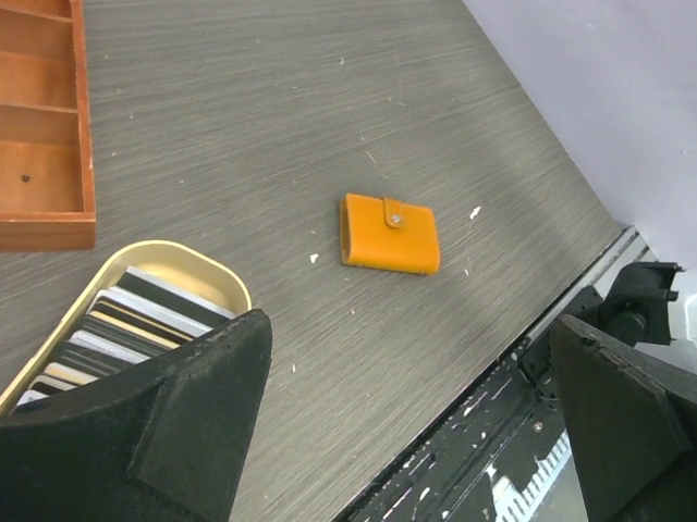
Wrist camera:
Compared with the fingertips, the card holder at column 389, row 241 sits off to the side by 2.5 centimetres left.
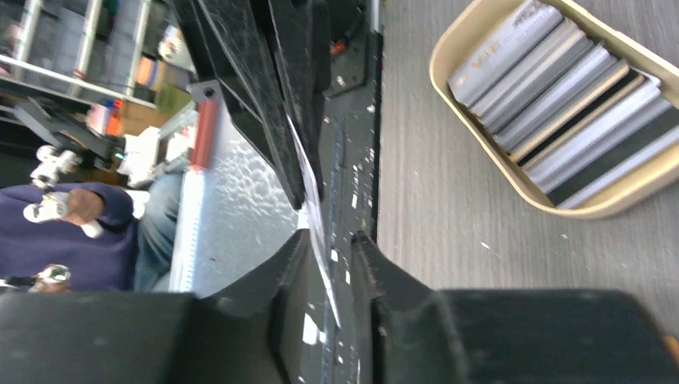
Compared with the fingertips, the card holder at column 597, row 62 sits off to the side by 17.1 centimetres right.
